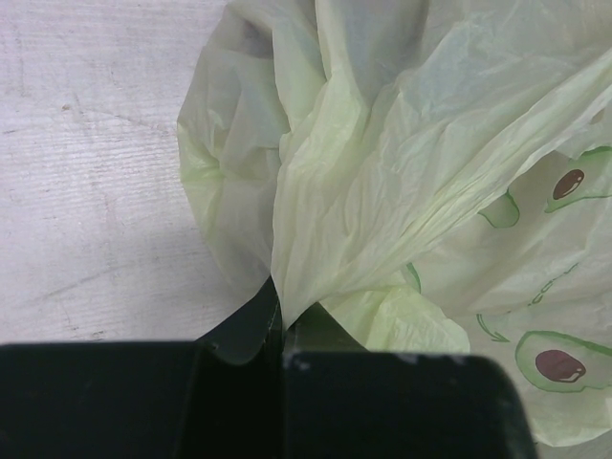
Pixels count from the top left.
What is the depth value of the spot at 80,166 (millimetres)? Roughly 209 millimetres.
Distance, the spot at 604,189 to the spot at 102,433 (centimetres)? My estimate is 29.4 centimetres.
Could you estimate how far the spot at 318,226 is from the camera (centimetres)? I'd say 11.8 centimetres.
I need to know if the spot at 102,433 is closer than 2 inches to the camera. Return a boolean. True
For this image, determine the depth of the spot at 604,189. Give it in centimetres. 23.4 centimetres, roughly.
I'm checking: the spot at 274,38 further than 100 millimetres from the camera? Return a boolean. True
